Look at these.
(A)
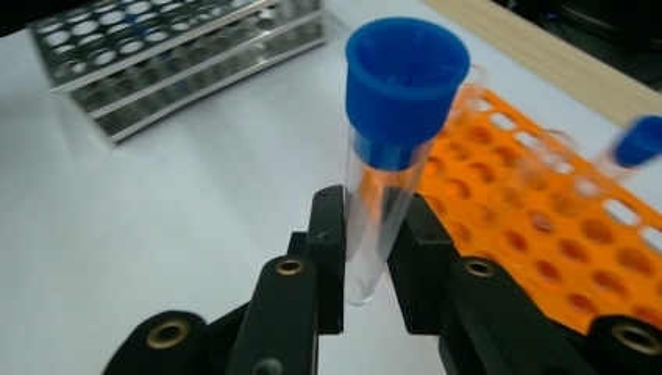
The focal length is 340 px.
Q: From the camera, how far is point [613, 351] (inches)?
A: ~2.1 inches
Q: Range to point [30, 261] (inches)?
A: ~10.1 inches
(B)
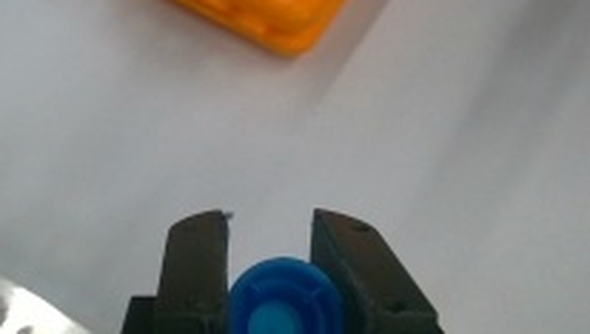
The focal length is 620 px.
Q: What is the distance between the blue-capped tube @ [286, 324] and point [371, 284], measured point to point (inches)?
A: ~0.5 inches
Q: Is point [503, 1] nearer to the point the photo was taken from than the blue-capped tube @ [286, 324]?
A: No
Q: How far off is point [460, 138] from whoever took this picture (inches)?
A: ~12.7 inches
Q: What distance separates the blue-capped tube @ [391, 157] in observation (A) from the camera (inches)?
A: ~2.2 inches
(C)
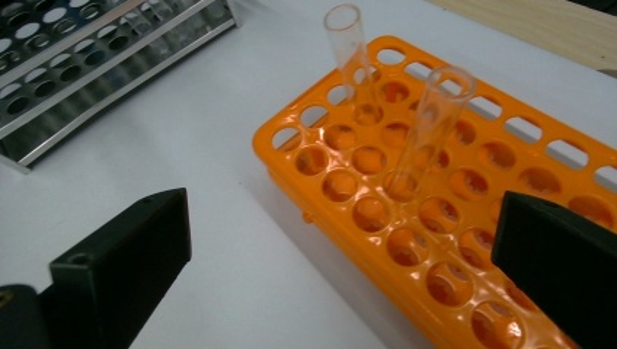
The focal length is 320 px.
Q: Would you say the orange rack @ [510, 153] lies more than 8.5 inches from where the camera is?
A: No
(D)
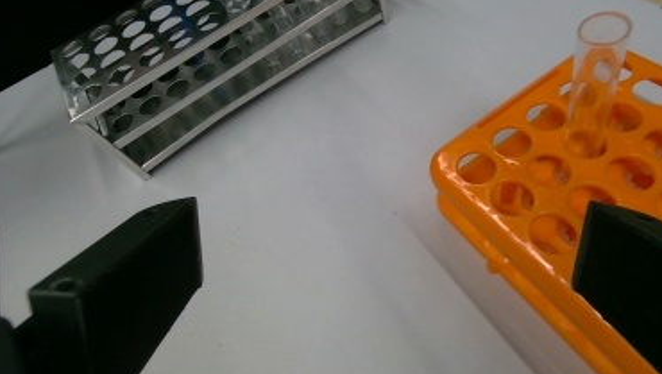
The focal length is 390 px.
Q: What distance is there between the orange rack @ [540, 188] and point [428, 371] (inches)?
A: ~4.0 inches
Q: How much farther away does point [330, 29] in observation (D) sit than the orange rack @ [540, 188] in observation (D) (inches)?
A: ~6.0 inches
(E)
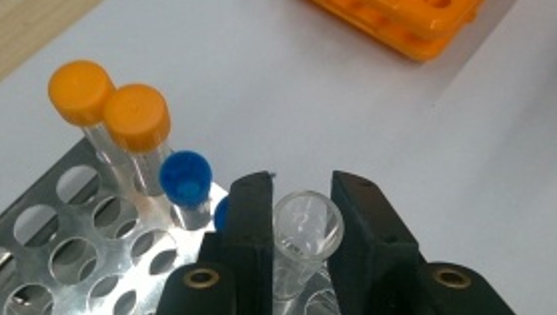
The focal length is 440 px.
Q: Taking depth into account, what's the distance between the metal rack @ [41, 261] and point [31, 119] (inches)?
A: ~5.8 inches
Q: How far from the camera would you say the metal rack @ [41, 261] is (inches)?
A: ~6.6 inches
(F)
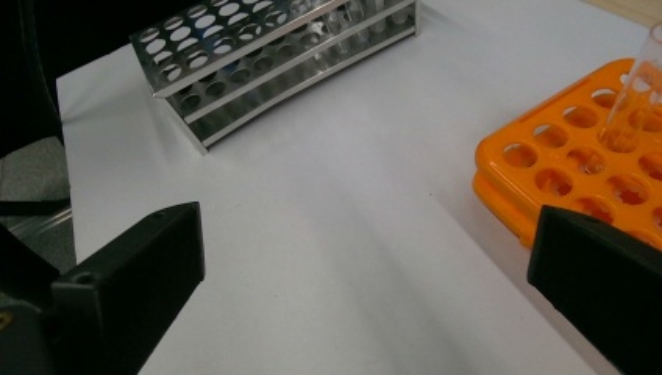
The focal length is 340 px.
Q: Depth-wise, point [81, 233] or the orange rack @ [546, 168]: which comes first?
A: The orange rack @ [546, 168]
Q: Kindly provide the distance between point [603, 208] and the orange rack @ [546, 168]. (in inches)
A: ~1.2 inches
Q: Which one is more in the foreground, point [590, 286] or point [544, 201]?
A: Point [590, 286]
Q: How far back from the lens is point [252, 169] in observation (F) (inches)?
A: ~11.3 inches
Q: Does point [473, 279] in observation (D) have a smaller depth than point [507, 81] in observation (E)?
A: Yes
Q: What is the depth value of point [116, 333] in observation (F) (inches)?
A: ~2.4 inches
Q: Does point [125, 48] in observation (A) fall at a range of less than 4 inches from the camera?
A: No
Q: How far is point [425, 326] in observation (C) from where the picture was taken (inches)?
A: ~5.3 inches
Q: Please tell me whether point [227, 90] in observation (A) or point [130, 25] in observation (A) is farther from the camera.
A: Point [227, 90] in observation (A)
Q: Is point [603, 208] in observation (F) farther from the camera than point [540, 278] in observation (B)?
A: No
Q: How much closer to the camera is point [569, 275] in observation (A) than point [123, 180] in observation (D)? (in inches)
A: 5.4 inches
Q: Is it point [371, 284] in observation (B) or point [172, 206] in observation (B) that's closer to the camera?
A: Point [371, 284] in observation (B)
